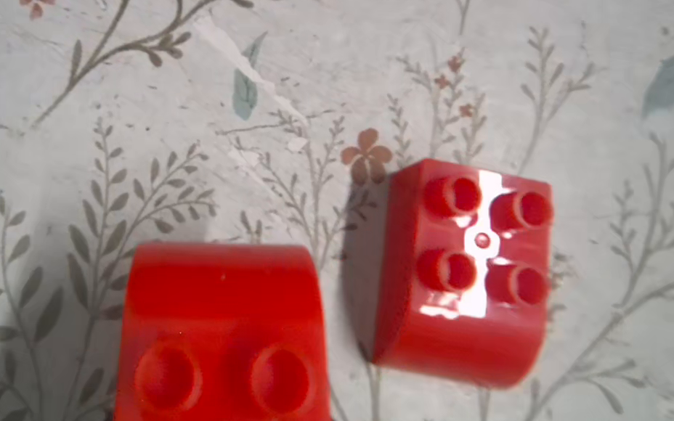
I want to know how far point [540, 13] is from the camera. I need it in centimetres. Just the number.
16
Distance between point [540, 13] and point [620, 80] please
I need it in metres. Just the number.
0.03
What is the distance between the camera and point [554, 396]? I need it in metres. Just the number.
0.15
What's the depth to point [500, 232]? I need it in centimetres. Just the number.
13
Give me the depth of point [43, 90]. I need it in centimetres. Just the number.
12
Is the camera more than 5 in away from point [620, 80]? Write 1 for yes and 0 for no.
1
